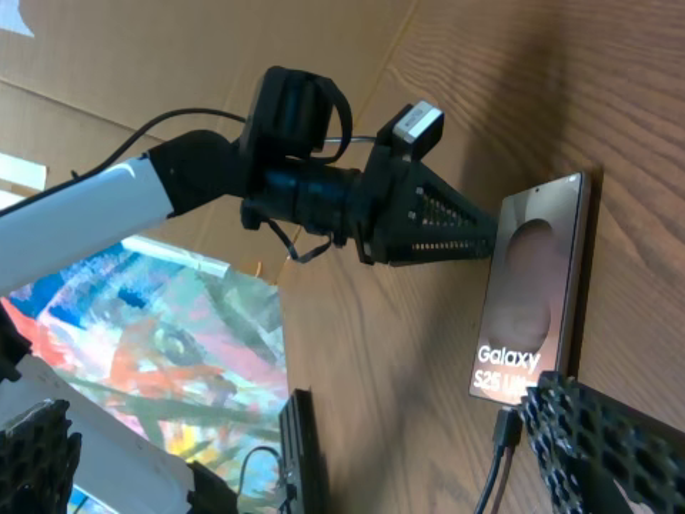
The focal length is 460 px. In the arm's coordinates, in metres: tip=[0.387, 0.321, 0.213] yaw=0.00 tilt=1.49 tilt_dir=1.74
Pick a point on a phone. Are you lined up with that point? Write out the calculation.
Phone: pixel (534, 276)
Going straight down, the gripper lands: right of the image
Offset right in the image ≈ -0.023 m
Offset up in the image ≈ 0.195 m
Image right, in the arm's axes = (cos(yaw), sin(yaw)) = (cos(0.00), sin(0.00)) = (1.000, 0.000)
Image up, in the arm's axes = (-sin(yaw), cos(yaw)) = (0.000, 1.000)
Move = offset right × image right + offset up × image up = -0.023 × (1.000, 0.000) + 0.195 × (0.000, 1.000) = (-0.023, 0.195) m
Target = tip + move = (0.387, 0.321) + (-0.023, 0.195) = (0.364, 0.516) m
Length of the move = √((-0.023)² + 0.195²) = 0.196 m
Lined up (within 0.02 m)? 0.196 ≥ 0.02, so no
